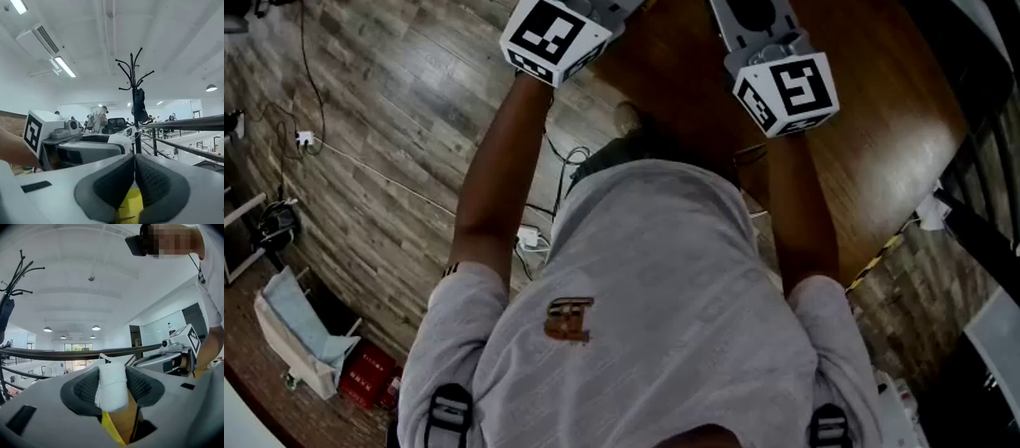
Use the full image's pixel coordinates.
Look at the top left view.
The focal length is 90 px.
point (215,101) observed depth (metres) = 3.82
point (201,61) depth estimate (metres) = 2.86
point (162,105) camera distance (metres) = 4.94
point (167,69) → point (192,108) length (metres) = 2.98
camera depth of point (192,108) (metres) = 4.55
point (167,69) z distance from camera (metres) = 4.14
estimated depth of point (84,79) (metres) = 4.82
